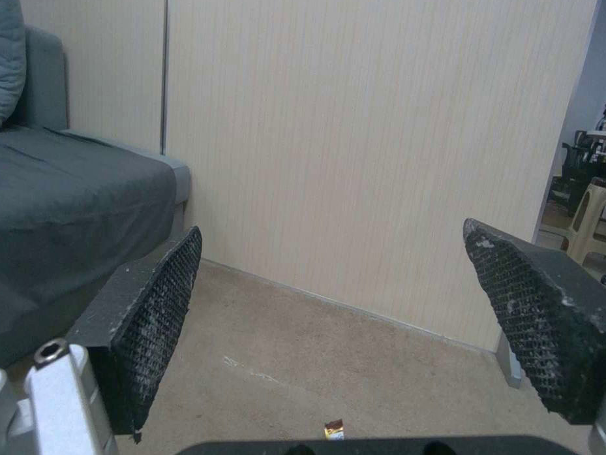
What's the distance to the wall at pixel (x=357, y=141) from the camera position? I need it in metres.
1.063 metres

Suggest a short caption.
Open gripper facing a pale partition

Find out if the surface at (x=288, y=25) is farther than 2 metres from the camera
no

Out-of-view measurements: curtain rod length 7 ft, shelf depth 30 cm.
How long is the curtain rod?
The curtain rod is 7 ft long.

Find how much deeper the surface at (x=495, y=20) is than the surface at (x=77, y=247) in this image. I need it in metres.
0.143 metres

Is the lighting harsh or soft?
The lighting is soft and fairly even, with no harsh shadows.

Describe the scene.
A gripper with two dark, textured fingers is open above a brownish floor, facing a pale, finely striped partition. A grey sofa or bed stands on the left, and a beige plastic stool is partly visible on the right. A small, shiny wrapper lies on the floor near the bottom.

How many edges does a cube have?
A cube has 12 edges.

